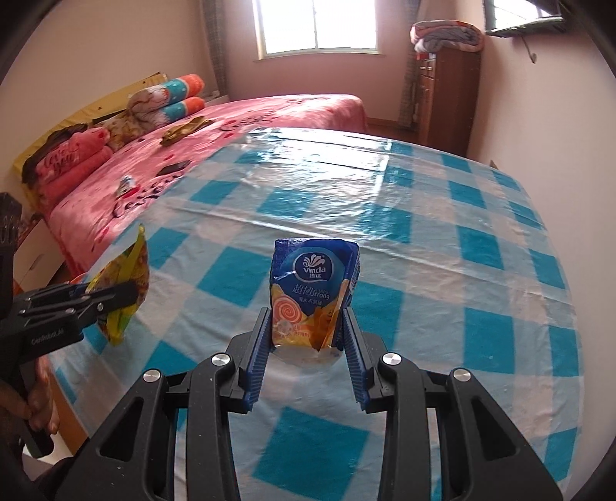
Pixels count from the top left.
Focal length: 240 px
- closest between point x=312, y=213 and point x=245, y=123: point x=312, y=213
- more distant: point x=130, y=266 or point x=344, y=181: point x=344, y=181
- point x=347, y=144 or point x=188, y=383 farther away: point x=347, y=144
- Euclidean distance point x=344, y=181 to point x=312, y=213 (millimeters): 80
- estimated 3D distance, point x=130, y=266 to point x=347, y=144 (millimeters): 382
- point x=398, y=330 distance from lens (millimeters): 160
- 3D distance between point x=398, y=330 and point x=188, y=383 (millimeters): 143
